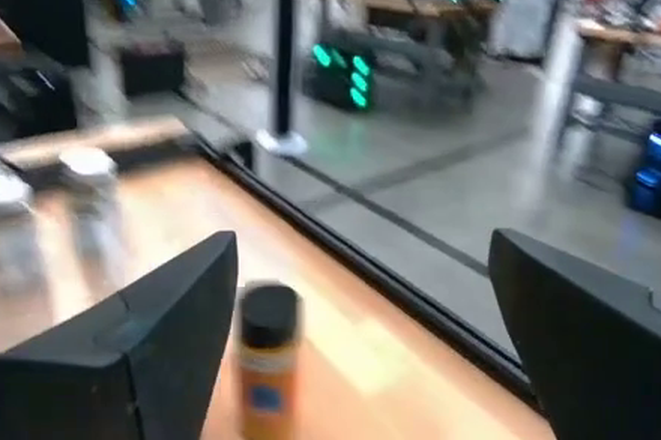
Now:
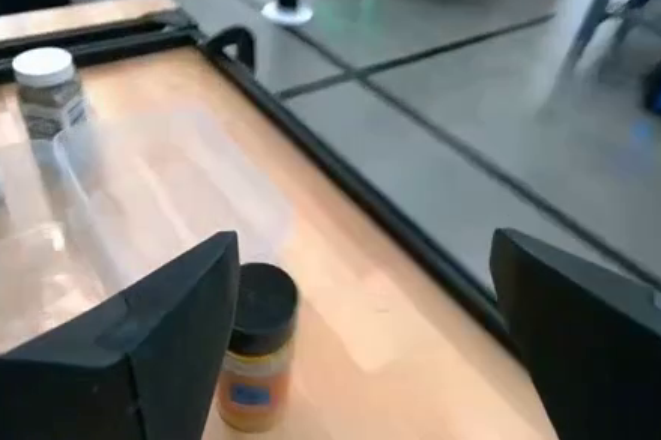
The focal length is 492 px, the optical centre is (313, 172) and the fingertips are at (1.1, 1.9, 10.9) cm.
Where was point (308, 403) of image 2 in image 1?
[316, 423]
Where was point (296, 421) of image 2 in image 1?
[305, 435]
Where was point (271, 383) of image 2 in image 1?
[281, 387]
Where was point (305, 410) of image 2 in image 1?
[314, 429]
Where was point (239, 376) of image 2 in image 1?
[255, 376]
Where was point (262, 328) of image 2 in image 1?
[267, 322]
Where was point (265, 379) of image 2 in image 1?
[274, 377]
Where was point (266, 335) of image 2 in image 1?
[272, 330]
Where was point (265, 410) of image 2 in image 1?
[278, 421]
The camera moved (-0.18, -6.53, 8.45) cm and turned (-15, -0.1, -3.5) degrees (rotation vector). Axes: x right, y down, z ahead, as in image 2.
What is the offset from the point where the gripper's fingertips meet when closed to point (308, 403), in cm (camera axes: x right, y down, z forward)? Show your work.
Same point in image 1: (316, 423)
Lens distortion: small
With the camera's turn undone = (316, 423) rotated by (15, 0.1, 3.5) degrees = (306, 277)
Disparity in y = 277 - 403 = -126 px
Pixels from centre = 277 - 172 = 105 px
Depth = (focal length * move down - pixels from centre * move ahead) / disparity = (492 * (-6.53) - 105 * 8.45) / (-126) = (-3212.76 - 887.25) / (-126) = -4100.01 / (-126) = 32.5 cm
Right of the camera = (x - centre x) * depth / focal length = (308 - 313) * 32.5 / 492 = -0.3 cm
Down from the camera = (y - centre y) * depth / focal length = (403 - 172) * 32.5 / 492 = 15.3 cm
From the fingertips = (right, down, depth) - fingertips = (-0.3, 15.3, 32.5) - (1.1, 1.9, 10.9) = (-1.4, 13.4, 21.6) cm
If I closed now, would that point be between the fingertips? no
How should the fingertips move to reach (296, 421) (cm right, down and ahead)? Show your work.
Same point in image 1: (305, 435)
Lens distortion: small
With the camera's turn undone = (305, 435) rotated by (15, 0.1, 3.5) degrees = (296, 286)
Disparity in y = 286 - 421 = -135 px
Pixels from centre = 286 - 172 = 114 px
Depth = (focal length * move down - pixels from centre * move ahead) / disparity = (492 * (-6.53) - 114 * 8.45) / (-135) = (-3212.76 - 963.3) / (-135) = -4176.06 / (-135) = 30.9 cm
Right of the camera = (x - centre x) * depth / focal length = (296 - 313) * 30.9 / 492 = -1.1 cm
Down from the camera = (y - centre y) * depth / focal length = (421 - 172) * 30.9 / 492 = 15.6 cm
From the fingertips = (right, down, depth) - fingertips = (-1.1, 15.6, 30.9) - (1.1, 1.9, 10.9) = (-2.2, 13.7, 20.0) cm
If I closed now, would that point be between the fingertips? no
